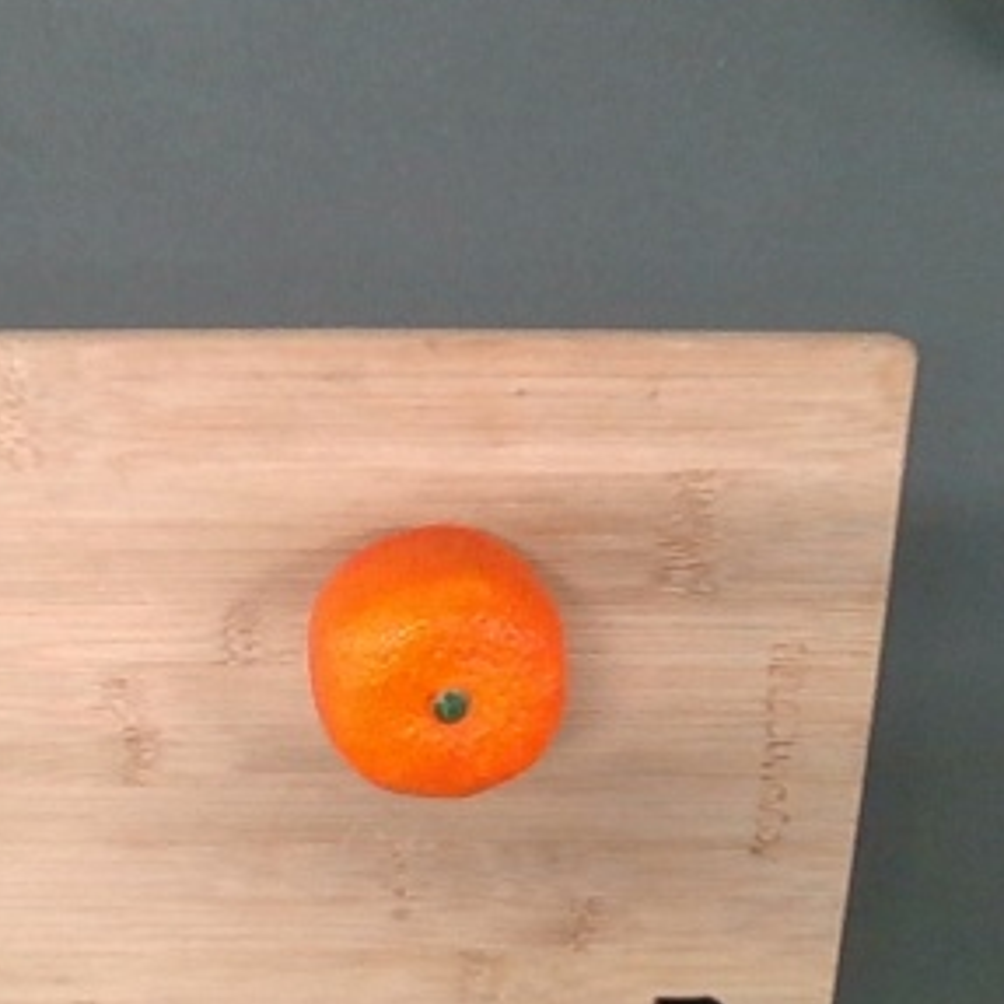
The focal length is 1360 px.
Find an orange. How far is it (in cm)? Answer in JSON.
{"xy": [432, 641], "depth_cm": 32.1}
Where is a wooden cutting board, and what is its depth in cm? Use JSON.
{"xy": [75, 844], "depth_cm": 40.5}
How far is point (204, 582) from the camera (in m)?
0.378
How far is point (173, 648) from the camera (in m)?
0.385
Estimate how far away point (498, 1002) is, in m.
0.422
